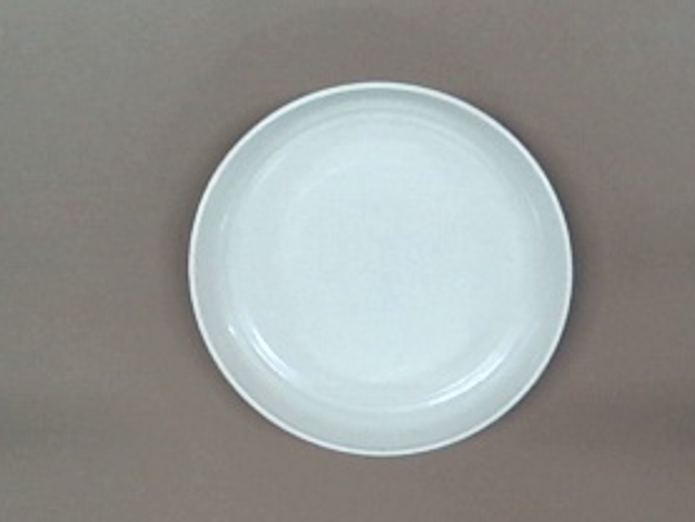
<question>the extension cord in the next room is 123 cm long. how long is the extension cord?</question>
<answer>123 cm</answer>
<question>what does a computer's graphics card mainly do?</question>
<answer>it renders the images and video that get shown on the screen.</answer>
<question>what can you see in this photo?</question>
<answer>just an empty round plate on a plain surface.</answer>
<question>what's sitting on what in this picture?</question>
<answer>a plate is sitting on a plain flat surface.</answer>
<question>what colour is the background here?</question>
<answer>brownish grey</answer>
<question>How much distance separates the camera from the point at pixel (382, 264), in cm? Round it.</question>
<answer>52 cm</answer>
